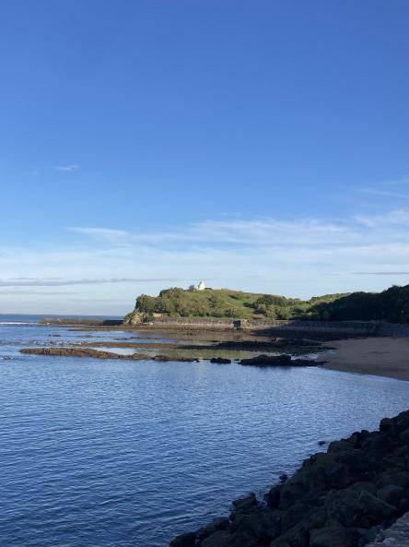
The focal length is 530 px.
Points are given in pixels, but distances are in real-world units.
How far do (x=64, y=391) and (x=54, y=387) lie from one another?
87.1 inches

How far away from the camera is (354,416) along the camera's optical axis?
2884 centimetres

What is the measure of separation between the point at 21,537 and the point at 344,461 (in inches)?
388

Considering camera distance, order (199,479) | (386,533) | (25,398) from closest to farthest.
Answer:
(386,533), (199,479), (25,398)

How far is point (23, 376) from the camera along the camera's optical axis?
44622 millimetres

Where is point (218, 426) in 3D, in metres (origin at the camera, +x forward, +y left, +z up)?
(25.48, -0.68, -7.42)

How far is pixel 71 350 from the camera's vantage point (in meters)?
70.4

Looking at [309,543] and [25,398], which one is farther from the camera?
[25,398]

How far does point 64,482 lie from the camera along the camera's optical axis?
16282 millimetres

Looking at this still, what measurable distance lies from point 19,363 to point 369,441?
44.5 meters

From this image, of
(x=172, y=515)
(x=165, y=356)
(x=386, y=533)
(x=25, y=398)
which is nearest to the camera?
(x=386, y=533)

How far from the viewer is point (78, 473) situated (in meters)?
17.2

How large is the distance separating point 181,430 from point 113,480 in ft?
26.1

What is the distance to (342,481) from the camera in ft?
49.9

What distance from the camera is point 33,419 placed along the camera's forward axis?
86.1 feet

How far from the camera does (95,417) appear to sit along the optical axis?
2724 cm

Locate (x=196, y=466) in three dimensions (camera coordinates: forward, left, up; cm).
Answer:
(1843, 28, -676)

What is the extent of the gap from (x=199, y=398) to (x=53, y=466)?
17441mm

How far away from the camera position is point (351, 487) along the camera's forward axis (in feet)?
44.4

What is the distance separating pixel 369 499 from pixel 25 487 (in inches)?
402

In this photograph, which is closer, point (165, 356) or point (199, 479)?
point (199, 479)

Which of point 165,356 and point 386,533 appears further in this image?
point 165,356

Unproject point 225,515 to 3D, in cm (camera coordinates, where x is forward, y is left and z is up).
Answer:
(1426, -55, -655)
